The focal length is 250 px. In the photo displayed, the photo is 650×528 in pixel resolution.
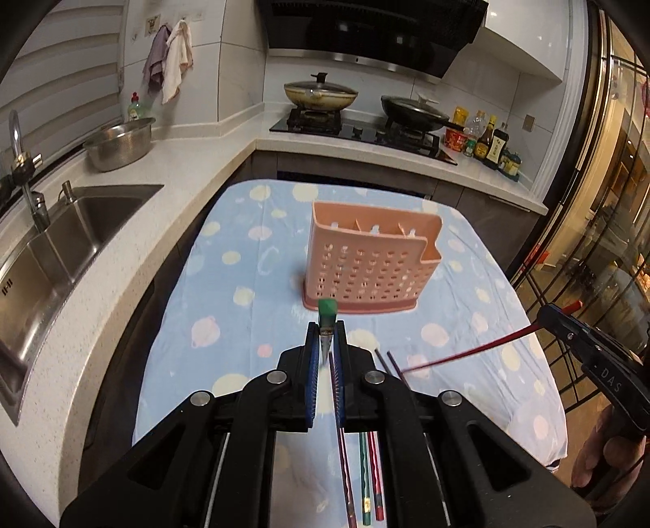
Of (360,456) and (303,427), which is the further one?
(360,456)

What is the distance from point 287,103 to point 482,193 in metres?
1.07

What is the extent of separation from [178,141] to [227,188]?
0.37 m

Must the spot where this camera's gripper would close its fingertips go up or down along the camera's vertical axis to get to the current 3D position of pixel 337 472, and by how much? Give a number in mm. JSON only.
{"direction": "down", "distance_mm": 192}

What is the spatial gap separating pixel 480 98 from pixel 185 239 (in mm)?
1584

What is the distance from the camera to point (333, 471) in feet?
0.66

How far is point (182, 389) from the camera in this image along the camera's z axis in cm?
24.0

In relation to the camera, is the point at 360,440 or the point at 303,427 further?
the point at 360,440

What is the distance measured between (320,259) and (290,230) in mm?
206

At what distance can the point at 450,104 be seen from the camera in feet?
3.49

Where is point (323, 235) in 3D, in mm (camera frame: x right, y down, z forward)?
(-3, -31, 273)

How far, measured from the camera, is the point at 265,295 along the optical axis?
1.197 ft

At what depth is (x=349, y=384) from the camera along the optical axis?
7.3 centimetres

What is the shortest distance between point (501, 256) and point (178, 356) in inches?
53.82

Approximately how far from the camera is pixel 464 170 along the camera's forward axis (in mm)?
848

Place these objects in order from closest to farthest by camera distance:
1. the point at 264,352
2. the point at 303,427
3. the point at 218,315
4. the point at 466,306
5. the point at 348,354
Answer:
the point at 303,427, the point at 348,354, the point at 264,352, the point at 218,315, the point at 466,306

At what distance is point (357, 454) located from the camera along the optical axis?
219 mm

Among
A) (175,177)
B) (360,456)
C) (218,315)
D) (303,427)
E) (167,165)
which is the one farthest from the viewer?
(167,165)

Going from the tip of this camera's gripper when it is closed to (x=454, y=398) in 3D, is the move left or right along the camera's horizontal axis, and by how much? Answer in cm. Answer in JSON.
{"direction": "right", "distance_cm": 3.8}

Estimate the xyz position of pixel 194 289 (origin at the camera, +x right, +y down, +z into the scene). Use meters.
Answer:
(-0.204, 0.040, 0.349)

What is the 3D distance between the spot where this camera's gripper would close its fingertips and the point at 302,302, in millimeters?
239

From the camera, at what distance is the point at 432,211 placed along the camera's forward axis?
619 mm

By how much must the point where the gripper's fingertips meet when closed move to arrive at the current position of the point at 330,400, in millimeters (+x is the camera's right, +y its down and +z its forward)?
(6, 129, 136)

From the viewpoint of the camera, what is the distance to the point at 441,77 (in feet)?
2.97

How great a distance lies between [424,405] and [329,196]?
0.55 m

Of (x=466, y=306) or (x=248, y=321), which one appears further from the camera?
(x=466, y=306)

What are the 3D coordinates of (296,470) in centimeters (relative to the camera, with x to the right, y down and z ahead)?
(-3.1, 22.2, 19.8)
